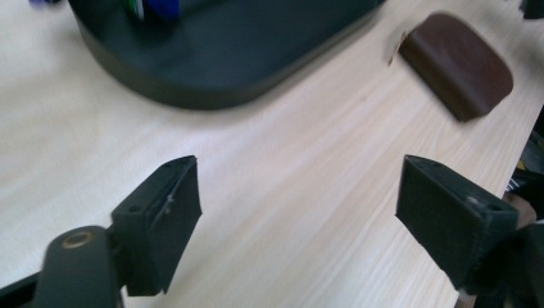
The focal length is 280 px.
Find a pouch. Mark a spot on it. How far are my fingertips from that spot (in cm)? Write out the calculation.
Where the fingertips would meet: pixel (296, 172), depth ≈ 11.4 cm
Pouch: pixel (458, 63), depth ≈ 25.3 cm
Forward = object depth − fingertip depth = 25.3 − 11.4 = 13.9 cm
Right of the fingertips ≈ 16.1 cm
Down from the fingertips ≈ -9.1 cm
Total distance = √(forward² + right² + down²) = √(13.9² + 16.1² + (-9.1)²) = 23.1 cm
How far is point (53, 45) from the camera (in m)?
0.168
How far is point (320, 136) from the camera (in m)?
0.209
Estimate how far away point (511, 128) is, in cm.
29.3
